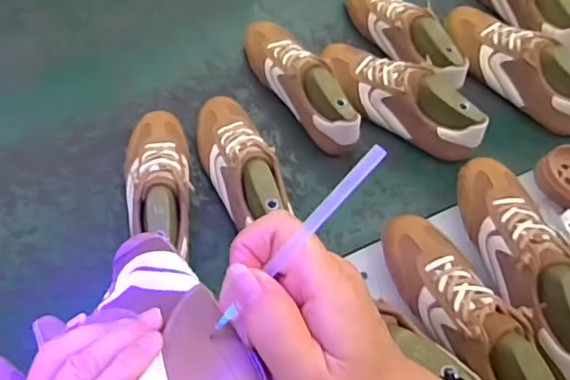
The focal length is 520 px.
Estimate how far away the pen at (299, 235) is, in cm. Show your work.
Edges: (383, 147), (216, 329)
Real size across the line of sight ≈ 11.1 cm
Apparent size = √((383 − 216)² + (329 − 147)²) = 247 px
Depth = focal length × real size / apparent size = 520 × 11.1 / 247 = 23.4 cm
